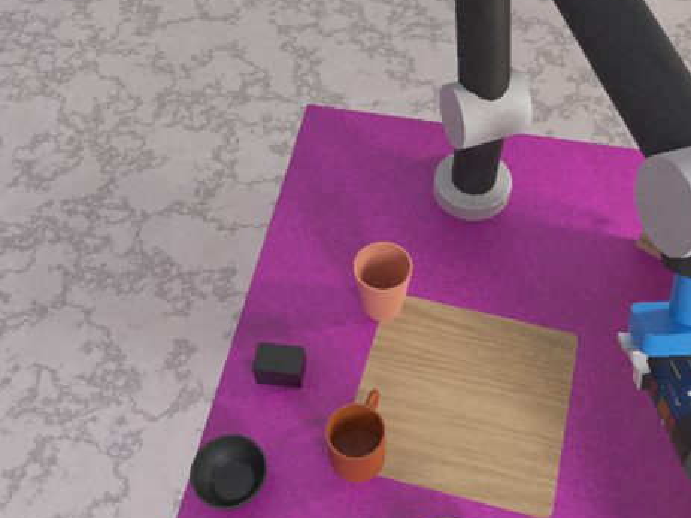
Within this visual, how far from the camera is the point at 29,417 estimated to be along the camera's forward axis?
1715 millimetres

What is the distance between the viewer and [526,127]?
1.06m

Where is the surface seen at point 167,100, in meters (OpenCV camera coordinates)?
(-0.507, -0.452, 2.247)

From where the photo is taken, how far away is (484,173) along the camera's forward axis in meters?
1.13

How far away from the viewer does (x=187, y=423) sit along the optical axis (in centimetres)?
169.1

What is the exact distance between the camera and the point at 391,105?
87.09 inches

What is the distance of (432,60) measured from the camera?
2.31 m

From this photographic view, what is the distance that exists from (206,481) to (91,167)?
4.466 ft

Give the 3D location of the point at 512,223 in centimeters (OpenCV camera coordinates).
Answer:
(26.1, -5.6, 118.4)

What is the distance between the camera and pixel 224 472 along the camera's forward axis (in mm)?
975

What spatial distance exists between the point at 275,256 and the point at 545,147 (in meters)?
0.49

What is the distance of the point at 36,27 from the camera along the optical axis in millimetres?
2438

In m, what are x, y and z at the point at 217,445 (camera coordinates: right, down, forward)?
(-0.162, 0.236, 0.971)

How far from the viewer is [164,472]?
5.351ft
